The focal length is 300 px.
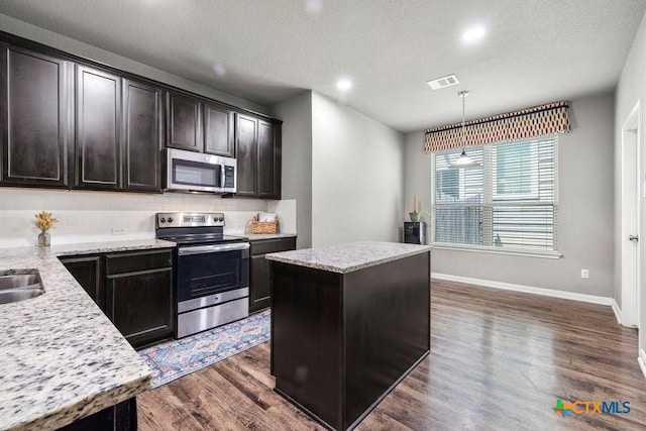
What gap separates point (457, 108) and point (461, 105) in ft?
0.44

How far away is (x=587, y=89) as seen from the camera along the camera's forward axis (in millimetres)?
3781

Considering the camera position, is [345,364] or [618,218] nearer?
[345,364]

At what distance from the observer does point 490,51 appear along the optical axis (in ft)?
9.59

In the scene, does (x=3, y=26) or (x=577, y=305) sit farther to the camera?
(x=577, y=305)

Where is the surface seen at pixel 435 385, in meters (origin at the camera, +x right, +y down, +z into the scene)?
(0.79, 1.19, 2.14)

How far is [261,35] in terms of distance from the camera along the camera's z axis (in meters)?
2.72

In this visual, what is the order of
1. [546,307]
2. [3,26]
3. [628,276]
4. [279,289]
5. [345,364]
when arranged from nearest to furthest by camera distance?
[345,364]
[279,289]
[3,26]
[628,276]
[546,307]

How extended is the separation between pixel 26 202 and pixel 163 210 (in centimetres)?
110

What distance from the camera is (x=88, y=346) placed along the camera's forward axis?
2.28 feet

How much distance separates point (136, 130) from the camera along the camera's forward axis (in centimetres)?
292

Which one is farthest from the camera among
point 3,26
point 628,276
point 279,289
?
point 628,276

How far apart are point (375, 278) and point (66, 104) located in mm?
2848

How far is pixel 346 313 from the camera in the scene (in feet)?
5.56

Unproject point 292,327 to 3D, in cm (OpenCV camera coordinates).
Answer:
(-20, 72, 195)

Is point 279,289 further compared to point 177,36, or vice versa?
point 177,36

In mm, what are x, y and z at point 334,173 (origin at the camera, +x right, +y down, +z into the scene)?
(161, -588, 4223)

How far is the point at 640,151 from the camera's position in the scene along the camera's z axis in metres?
2.51

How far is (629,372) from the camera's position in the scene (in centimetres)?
228

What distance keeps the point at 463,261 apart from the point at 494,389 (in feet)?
10.9

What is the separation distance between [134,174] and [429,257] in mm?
2868

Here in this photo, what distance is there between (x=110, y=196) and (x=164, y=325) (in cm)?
140

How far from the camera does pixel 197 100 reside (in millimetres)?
3352
